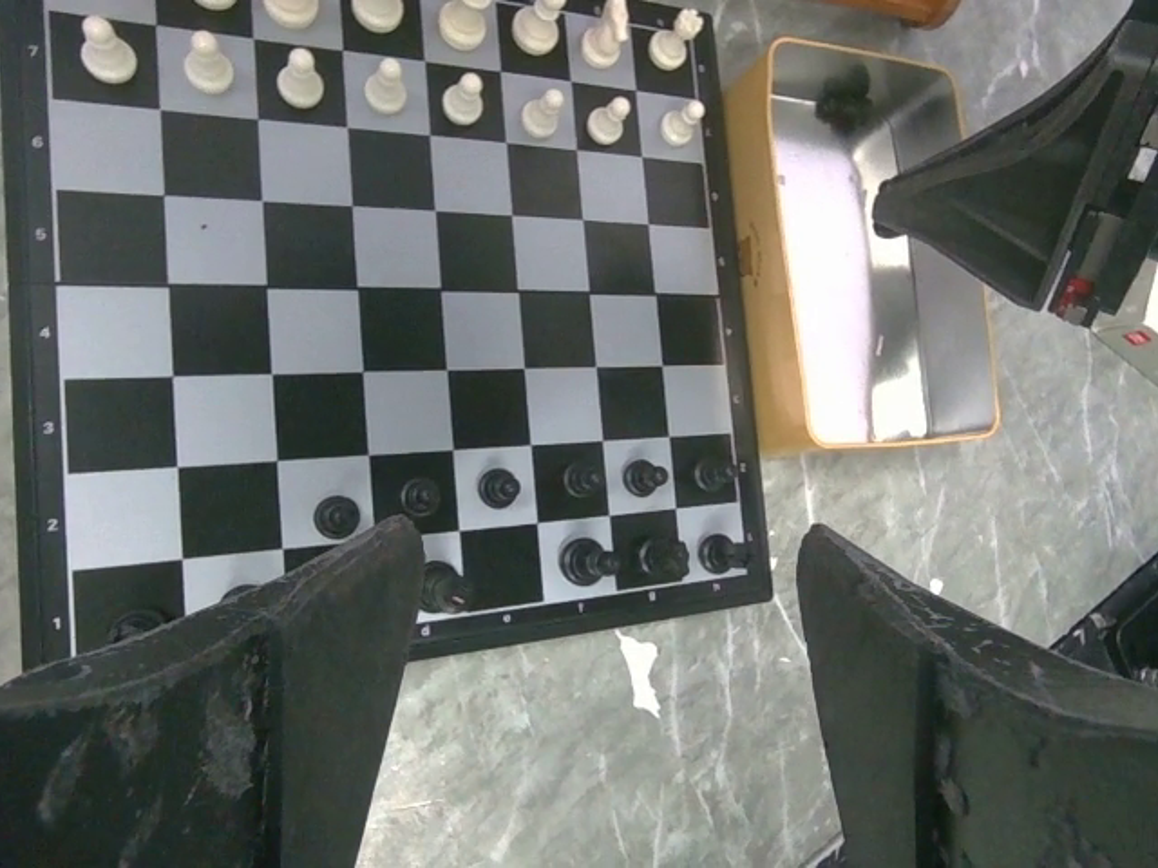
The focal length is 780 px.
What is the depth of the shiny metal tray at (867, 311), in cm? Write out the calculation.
Real size ≈ 19.8 cm
Edge pixels: (839, 47), (880, 446)
Size in the image = √((880 - 839)² + (446 - 47)²) = 401 px
Distance = focal length · real size / size in the image = 780 · 19.8 / 401 = 38.5 cm
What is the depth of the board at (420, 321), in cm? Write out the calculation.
Real size ≈ 27.8 cm
Edge pixels: (13, 337), (741, 309)
Size in the image = √((741 - 13)² + (337 - 309)²) = 729 px
Distance = focal length · real size / size in the image = 780 · 27.8 / 729 = 29.7 cm
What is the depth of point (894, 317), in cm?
42.2
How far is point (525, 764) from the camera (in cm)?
32.2
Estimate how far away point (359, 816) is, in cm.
11.7
